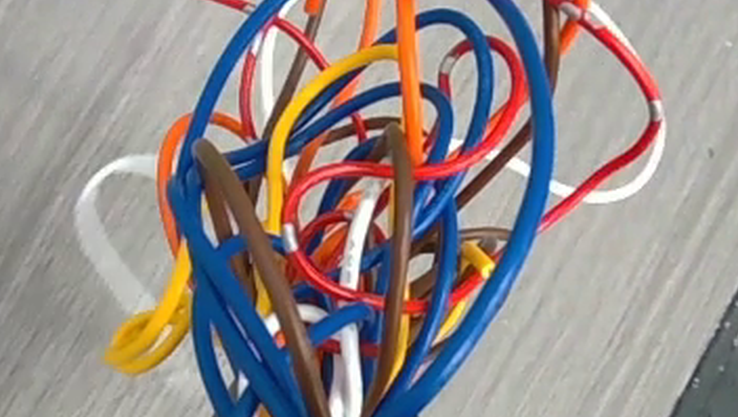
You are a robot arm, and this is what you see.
Tell me whether the spot at 57,26 is closer to the camera than the spot at 676,177. Return a boolean.
true
Tell me whether the spot at 26,145 is closer to the camera than the spot at 604,156. Return a boolean.
true
Guess how far the spot at 709,204 is from the lens.
13.3 in
Camera-to-spot at 657,42 range?
12.8 in
depth of the spot at 573,300
12.4 in
Any idea how far the spot at 676,177 is from the spot at 709,204?
0.7 in
